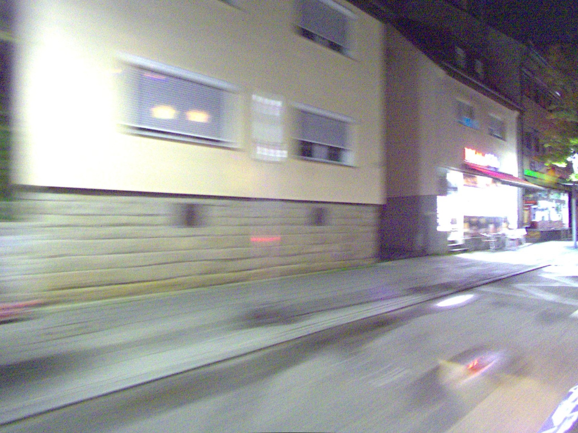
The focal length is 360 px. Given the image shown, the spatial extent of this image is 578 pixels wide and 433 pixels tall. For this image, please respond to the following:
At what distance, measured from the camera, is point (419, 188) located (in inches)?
545

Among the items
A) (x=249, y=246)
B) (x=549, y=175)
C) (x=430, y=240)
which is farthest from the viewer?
(x=549, y=175)

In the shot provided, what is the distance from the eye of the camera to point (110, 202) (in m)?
6.13

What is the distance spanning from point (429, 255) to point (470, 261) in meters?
1.62

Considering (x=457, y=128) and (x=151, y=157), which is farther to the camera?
(x=457, y=128)

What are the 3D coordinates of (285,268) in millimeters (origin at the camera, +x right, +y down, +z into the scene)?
(-67, 1186, 8471)

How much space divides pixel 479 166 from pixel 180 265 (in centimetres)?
1277

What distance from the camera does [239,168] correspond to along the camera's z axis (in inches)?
298

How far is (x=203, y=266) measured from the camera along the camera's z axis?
7.17m

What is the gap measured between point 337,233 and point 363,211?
1298 millimetres

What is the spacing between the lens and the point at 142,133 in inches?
249

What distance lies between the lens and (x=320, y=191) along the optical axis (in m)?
9.17

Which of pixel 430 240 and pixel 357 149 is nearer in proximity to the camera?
pixel 357 149

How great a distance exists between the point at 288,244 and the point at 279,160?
192 cm

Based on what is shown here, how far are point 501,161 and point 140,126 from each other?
16.4 metres

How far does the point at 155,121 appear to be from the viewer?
665 cm

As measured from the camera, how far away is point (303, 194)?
28.8 feet

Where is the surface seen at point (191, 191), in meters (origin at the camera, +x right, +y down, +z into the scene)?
(-1.89, -0.46, 6.98)

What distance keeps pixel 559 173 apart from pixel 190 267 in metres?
25.6

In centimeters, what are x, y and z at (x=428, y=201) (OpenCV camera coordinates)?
(531, -53, 1355)

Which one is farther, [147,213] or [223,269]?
[223,269]

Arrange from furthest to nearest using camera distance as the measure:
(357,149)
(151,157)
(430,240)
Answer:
(430,240), (357,149), (151,157)

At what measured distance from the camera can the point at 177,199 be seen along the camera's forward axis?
22.5ft
